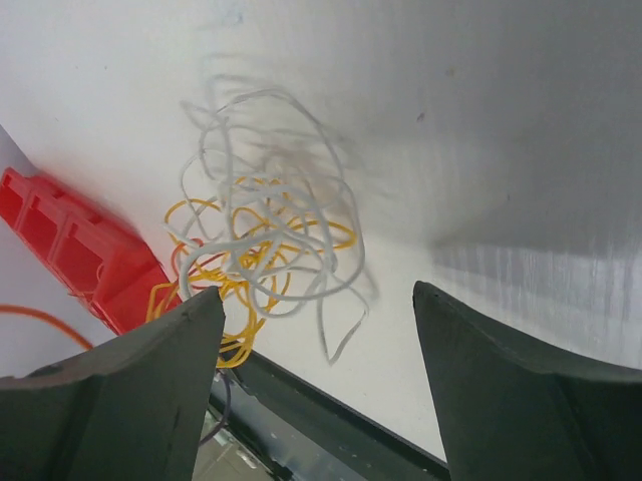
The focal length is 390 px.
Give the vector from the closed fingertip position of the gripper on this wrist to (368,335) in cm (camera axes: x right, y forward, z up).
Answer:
(2.9, 8.7, -3.6)

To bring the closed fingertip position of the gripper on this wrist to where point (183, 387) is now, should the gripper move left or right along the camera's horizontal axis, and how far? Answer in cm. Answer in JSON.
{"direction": "left", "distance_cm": 3.6}

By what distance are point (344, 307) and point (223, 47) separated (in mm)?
149

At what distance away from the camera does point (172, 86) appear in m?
0.206

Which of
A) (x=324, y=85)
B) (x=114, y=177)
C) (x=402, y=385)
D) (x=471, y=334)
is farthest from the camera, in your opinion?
(x=114, y=177)

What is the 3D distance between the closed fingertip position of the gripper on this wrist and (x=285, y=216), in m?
0.057

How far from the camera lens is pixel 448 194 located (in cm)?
13.5

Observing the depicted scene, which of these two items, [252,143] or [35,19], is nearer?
[252,143]

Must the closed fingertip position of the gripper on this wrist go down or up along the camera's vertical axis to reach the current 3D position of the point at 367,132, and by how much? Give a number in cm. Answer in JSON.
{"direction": "up", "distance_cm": 5.8}

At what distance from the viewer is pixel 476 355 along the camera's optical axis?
0.091 meters

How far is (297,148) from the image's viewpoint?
0.172m

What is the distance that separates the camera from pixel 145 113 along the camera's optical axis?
0.802ft

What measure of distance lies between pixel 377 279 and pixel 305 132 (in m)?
0.079

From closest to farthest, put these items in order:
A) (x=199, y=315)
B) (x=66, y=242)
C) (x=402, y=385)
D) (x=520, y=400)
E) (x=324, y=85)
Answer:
(x=520, y=400) < (x=199, y=315) < (x=324, y=85) < (x=402, y=385) < (x=66, y=242)

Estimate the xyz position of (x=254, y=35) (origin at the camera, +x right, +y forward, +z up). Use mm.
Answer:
(-26, 147, 80)

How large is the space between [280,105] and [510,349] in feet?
0.414

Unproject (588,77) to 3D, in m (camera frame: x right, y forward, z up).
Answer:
(0.062, 0.090, 0.039)

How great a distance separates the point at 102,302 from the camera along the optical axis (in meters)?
0.418

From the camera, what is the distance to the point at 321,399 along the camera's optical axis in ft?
1.265

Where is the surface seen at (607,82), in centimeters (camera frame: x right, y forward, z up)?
(6.5, 8.8, 3.7)

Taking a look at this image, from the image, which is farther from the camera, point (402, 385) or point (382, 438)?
point (382, 438)

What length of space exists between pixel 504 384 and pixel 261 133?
146 mm

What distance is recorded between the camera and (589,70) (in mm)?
89

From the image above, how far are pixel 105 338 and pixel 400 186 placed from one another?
2.769 feet

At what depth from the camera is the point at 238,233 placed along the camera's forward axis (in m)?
0.262

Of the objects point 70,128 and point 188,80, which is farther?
point 70,128

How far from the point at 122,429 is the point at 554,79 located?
0.122m
